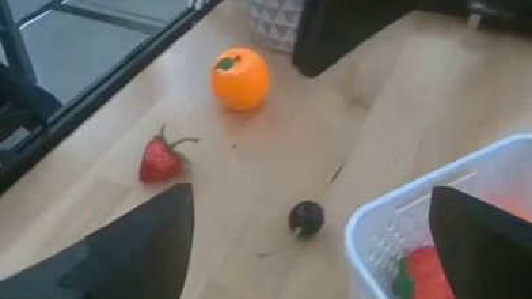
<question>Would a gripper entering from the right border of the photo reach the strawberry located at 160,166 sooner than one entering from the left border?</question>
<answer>no</answer>
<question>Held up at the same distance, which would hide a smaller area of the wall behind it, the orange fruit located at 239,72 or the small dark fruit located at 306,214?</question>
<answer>the small dark fruit</answer>
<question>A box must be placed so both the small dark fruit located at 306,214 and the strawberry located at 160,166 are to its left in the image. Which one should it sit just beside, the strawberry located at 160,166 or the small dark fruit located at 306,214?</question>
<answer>the small dark fruit</answer>
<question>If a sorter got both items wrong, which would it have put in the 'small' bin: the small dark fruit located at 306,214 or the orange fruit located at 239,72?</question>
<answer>the orange fruit</answer>
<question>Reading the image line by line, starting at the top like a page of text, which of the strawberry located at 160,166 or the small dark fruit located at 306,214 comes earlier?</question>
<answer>the strawberry</answer>
